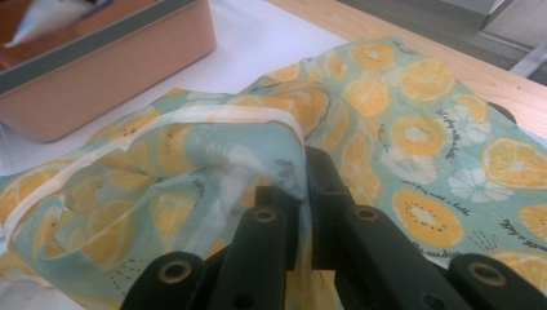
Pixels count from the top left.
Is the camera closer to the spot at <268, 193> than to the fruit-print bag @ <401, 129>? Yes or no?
Yes
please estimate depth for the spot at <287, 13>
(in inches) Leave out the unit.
16.4
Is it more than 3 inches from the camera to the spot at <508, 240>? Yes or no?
Yes
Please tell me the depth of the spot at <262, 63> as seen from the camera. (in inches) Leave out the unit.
13.9
